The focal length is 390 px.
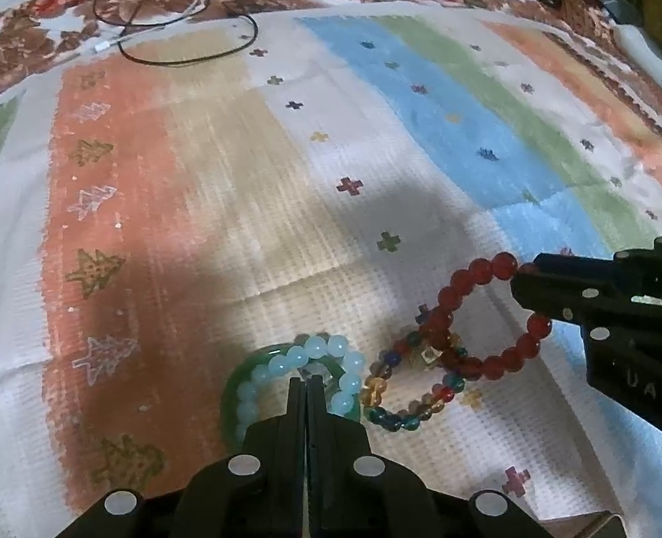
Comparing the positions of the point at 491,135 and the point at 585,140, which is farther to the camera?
the point at 585,140

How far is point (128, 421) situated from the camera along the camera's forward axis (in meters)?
0.174

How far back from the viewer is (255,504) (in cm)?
6.6

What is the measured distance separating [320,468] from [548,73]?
2.079 feet

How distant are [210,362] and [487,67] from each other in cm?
49.6

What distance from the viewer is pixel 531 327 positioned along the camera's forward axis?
174mm

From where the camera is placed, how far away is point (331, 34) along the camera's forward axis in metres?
0.444

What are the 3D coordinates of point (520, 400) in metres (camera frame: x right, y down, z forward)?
(0.115, 0.076, 0.205)

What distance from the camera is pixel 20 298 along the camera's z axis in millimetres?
204

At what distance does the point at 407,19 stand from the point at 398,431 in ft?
1.906

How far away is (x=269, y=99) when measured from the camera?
0.343 metres

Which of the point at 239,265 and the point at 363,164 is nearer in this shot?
the point at 239,265

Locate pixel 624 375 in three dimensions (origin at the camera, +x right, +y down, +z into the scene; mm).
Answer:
(82, 28, 83)

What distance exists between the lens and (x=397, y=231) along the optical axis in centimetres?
26.4

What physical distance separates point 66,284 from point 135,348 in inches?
2.89

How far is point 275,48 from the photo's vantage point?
0.405 metres

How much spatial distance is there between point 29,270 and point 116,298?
0.266 ft

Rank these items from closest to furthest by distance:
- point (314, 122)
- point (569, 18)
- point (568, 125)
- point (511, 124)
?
1. point (314, 122)
2. point (511, 124)
3. point (568, 125)
4. point (569, 18)

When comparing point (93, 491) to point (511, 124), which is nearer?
point (93, 491)

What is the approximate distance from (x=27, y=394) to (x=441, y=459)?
0.785 ft

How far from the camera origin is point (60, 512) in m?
0.137

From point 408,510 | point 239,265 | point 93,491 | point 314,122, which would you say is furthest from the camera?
point 314,122

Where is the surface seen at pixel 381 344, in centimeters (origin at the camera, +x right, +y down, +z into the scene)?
(2.9, 4.3, 21.9)
